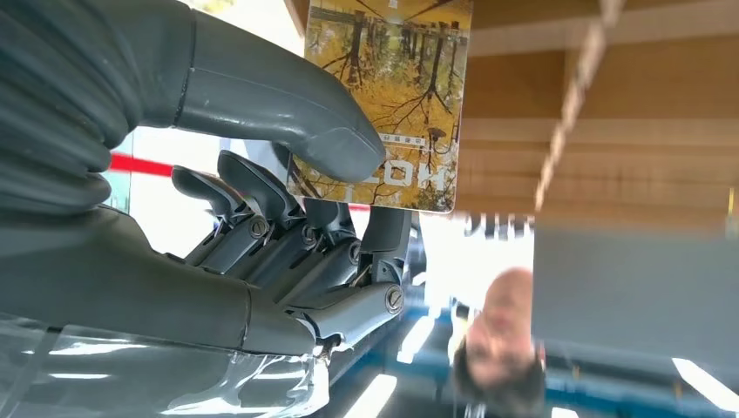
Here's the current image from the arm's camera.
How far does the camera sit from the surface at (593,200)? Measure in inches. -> Maybe 8.8in.
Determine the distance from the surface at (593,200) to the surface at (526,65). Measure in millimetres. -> About 101mm.
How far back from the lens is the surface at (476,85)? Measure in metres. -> 0.175m.
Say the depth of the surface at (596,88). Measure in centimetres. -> Maybe 16.3cm.
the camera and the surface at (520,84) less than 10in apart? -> yes
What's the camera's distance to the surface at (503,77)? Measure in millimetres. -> 172mm from the camera.
